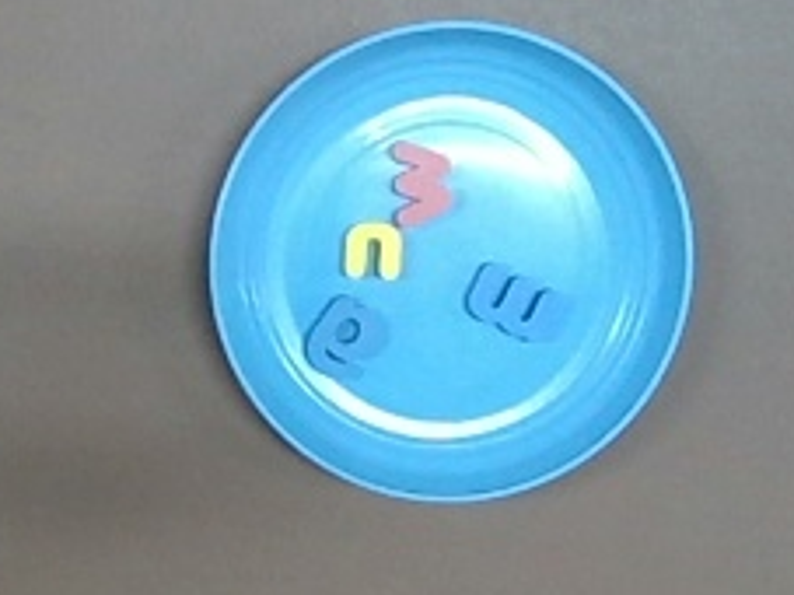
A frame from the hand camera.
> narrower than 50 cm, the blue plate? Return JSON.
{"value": true}
